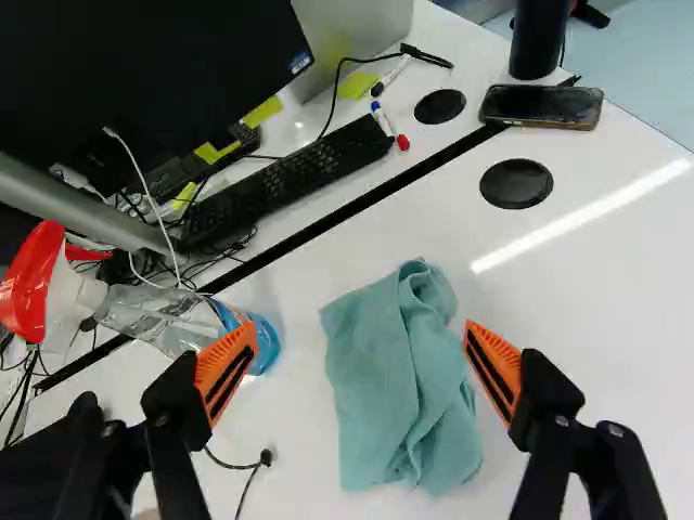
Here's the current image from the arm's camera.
**Question:** Identify the one closer to the camera: the keyboard at (287, 173) or the round black disc at (517, 184).
**Answer:** Pretty sure it's the round black disc.

**Question:** Say the depth of the phone at (542, 105). Use cm.
**Answer:** Its depth is about 38.9 cm.

**Question:** Please compute the straight-line distance between the keyboard at (287, 173) and the phone at (542, 105). Use cm.
**Answer:** 43.2 cm or so.

**Question:** Let me know whether the surface at (248, 267) is farther from the camera than 96 cm.
**Answer:** no

**Question:** How far is the surface at (603, 325) from me, looking through this camera? Use cm.
**Answer:** I'd estimate 26.5 cm.

**Question:** what is distance of the surface at (262, 39) to the camera
Use cm.
**Answer:** About 36.3 cm.

**Question:** the camera and the surface at (653, 176) more than 10 cm apart?
**Answer:** yes

